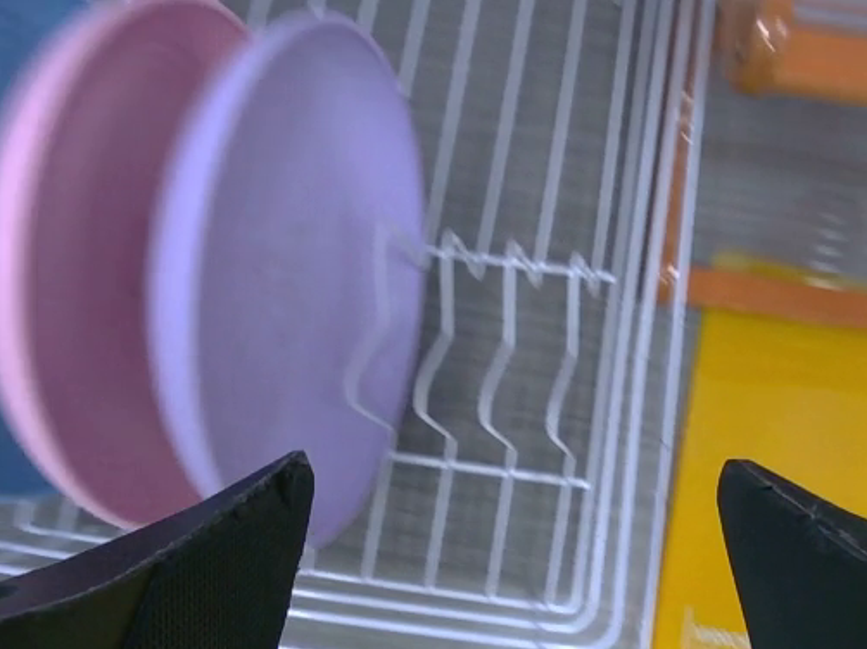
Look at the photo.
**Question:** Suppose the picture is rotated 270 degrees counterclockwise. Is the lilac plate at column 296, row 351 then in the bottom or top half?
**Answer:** Top.

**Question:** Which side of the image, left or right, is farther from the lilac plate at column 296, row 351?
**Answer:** Right.

